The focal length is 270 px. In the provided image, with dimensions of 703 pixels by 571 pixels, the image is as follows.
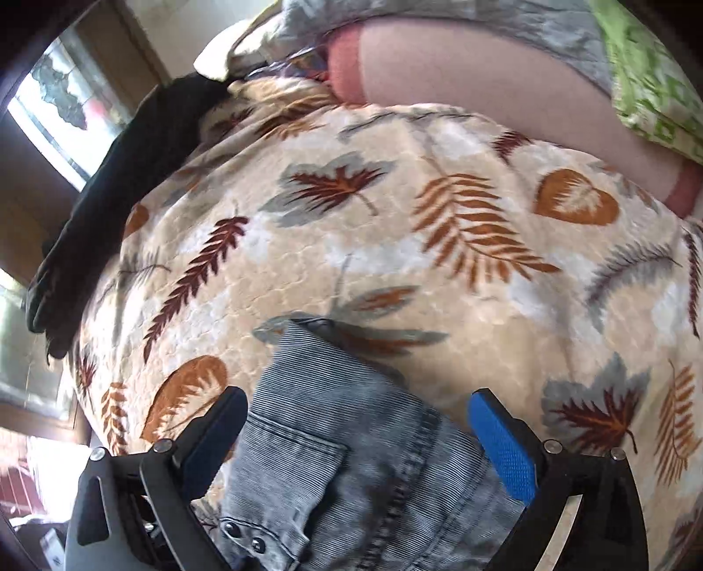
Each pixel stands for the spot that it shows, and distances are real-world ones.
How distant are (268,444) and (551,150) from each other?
504 mm

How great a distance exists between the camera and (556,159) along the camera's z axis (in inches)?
10.48

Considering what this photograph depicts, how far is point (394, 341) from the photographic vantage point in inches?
8.56

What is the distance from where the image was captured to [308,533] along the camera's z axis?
12.3 centimetres

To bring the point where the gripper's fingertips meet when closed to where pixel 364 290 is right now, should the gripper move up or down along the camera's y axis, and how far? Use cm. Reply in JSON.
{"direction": "up", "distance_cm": 5.3}

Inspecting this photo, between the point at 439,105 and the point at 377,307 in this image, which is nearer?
the point at 377,307

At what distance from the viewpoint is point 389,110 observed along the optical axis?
35.0 centimetres

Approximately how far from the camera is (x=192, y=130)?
1.390 feet

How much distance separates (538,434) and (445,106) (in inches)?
18.25

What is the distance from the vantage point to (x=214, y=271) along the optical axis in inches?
11.02

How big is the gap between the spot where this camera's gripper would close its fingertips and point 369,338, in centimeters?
9.4

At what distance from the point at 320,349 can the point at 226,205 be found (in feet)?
0.874

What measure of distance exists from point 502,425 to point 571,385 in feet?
0.521

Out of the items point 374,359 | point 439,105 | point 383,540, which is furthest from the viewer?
point 439,105

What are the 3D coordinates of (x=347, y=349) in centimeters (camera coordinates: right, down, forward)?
(-0.7, 3.3, 22.2)

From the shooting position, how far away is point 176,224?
12.10 inches

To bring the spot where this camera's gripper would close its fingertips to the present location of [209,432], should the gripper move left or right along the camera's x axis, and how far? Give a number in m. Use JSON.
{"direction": "left", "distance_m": 0.051}

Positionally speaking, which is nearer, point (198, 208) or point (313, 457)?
point (313, 457)

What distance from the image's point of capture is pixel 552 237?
0.717 ft

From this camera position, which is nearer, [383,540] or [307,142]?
[383,540]

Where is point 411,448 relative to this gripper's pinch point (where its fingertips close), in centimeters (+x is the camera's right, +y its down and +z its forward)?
(3.2, 4.6, 1.4)

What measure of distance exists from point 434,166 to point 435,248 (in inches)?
4.69

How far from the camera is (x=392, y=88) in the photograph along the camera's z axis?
1.158ft

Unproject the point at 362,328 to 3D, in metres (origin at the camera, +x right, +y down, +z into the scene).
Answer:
(0.005, 0.016, 0.226)

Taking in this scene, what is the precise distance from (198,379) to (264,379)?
4.13 inches

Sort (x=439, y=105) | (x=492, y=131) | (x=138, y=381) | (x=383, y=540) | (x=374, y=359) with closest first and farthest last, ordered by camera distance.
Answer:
(x=383, y=540), (x=374, y=359), (x=138, y=381), (x=492, y=131), (x=439, y=105)

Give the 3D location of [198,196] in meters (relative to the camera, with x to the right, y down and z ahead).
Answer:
(-0.231, -0.166, 0.322)
